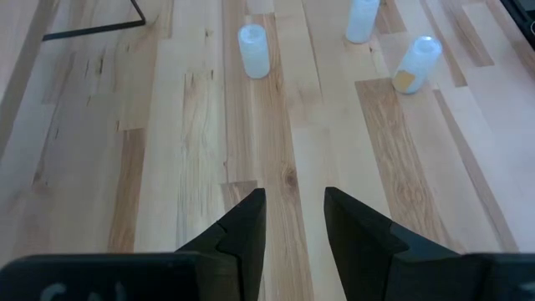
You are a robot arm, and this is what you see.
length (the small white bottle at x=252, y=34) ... 0.064 m.
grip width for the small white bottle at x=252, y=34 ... 0.031 m.
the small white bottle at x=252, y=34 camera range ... 0.305 m.
